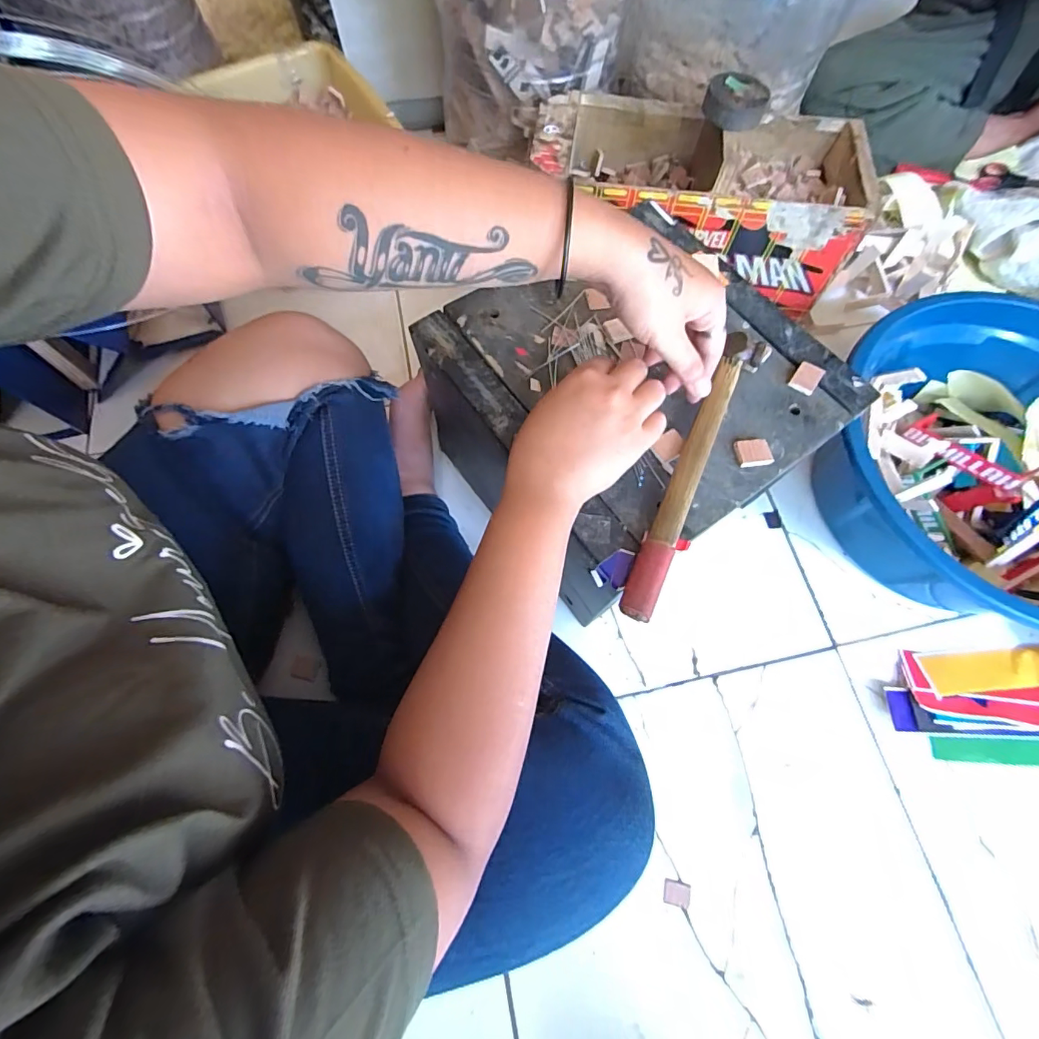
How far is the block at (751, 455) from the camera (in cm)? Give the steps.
Opposite edges: (734, 453), (772, 453)
True size ≈ 2.9 cm
Size in the image = 772 - 734 = 38 px
Focal length ≈ 470 px
Distance from the camera = focal length · true size / size in the image = 470 · 2.9 / 38 = 35.9 cm
